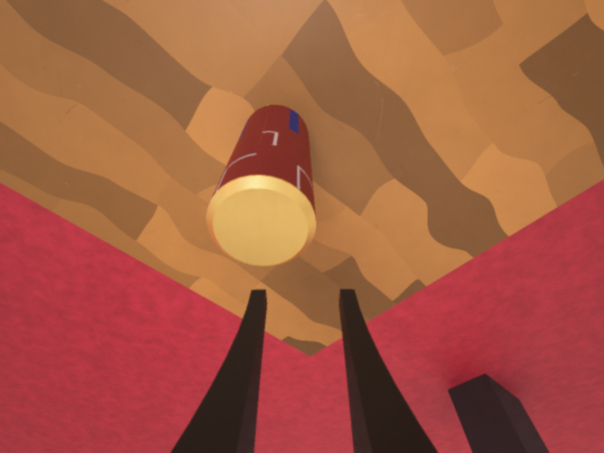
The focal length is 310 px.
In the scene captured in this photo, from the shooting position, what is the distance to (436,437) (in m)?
2.19

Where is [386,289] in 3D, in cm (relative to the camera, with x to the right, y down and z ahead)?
(9.8, 7.3, 36.2)

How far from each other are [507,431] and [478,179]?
1.81m

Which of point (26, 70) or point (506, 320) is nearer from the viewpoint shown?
point (26, 70)

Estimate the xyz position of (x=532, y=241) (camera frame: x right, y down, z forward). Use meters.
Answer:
(0.891, 0.056, 1.199)

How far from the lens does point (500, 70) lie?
23.1 cm

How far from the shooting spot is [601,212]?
112.8 centimetres

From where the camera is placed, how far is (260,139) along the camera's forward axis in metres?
0.17

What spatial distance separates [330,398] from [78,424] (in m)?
1.65

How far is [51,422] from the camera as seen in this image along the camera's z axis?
2.00m

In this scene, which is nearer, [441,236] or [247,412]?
[247,412]

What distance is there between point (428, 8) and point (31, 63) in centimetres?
28.4

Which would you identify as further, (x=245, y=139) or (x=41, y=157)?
(x=41, y=157)

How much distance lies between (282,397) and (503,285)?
4.441ft

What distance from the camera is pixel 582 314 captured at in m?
1.45

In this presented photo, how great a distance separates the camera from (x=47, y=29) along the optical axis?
8.41 inches

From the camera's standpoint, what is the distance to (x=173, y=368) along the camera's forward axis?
166.9 cm
